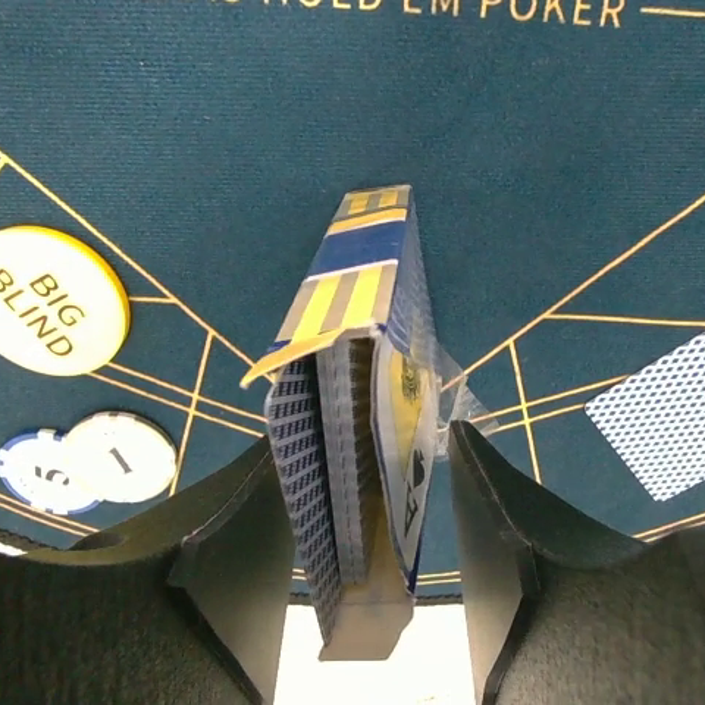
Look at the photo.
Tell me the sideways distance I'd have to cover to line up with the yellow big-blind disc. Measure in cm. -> Left: 10.7 cm
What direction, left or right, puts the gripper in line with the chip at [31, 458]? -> Left
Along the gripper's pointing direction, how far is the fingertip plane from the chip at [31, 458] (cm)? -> Around 2.8 cm
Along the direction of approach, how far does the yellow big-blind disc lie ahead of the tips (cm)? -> Around 4.9 cm
